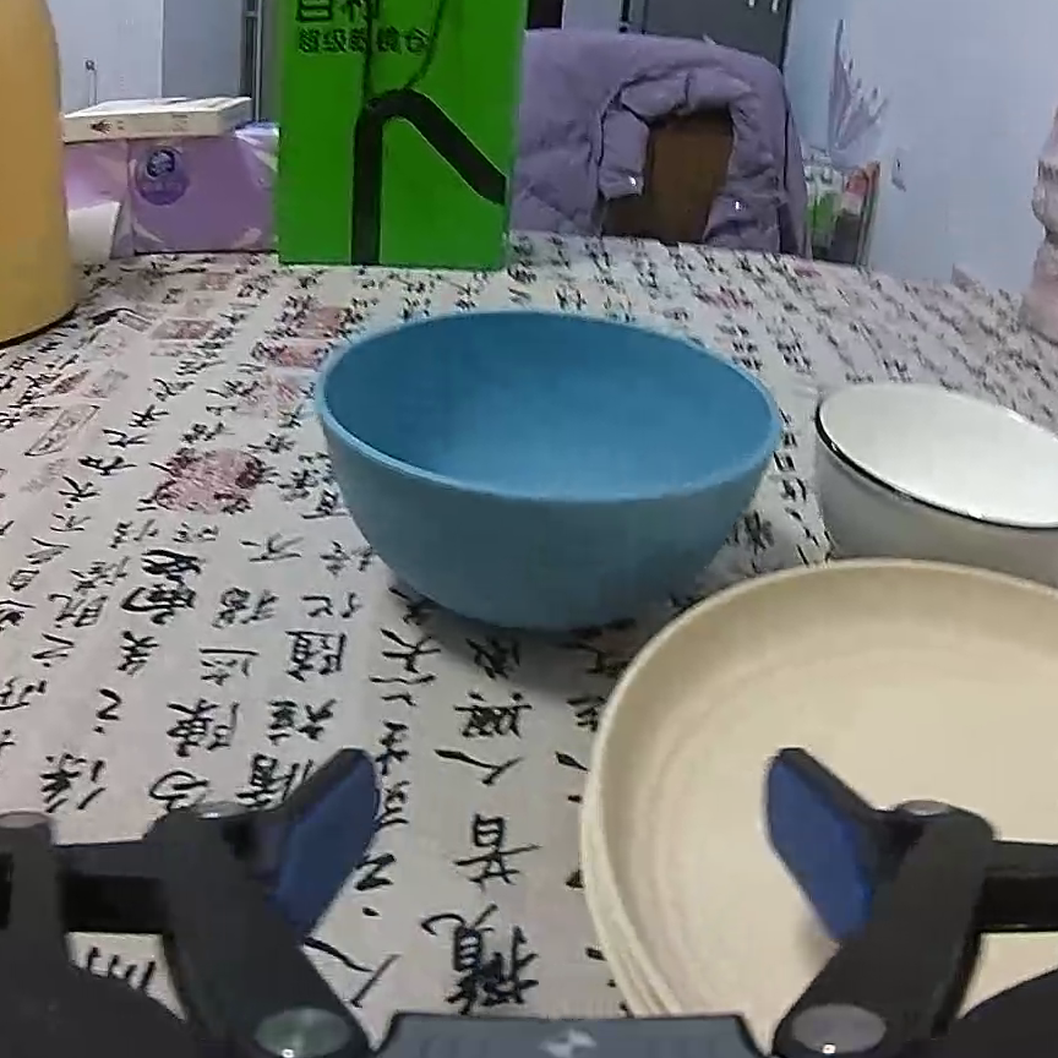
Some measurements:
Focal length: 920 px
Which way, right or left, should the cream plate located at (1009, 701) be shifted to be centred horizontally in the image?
left
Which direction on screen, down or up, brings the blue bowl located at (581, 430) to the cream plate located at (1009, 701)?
down
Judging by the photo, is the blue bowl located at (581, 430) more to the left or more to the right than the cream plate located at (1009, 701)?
left
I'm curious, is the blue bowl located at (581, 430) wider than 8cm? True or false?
True
